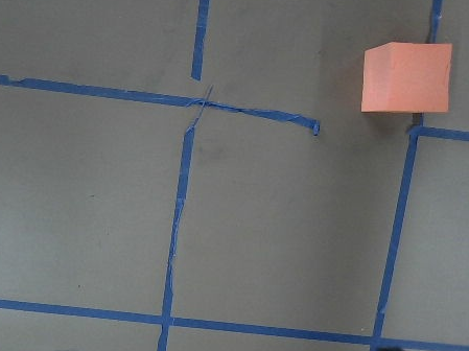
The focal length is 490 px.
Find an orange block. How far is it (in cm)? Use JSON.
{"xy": [407, 77], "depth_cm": 44.3}
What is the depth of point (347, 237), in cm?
52.3
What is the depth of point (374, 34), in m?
0.49
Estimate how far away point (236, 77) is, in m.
0.50
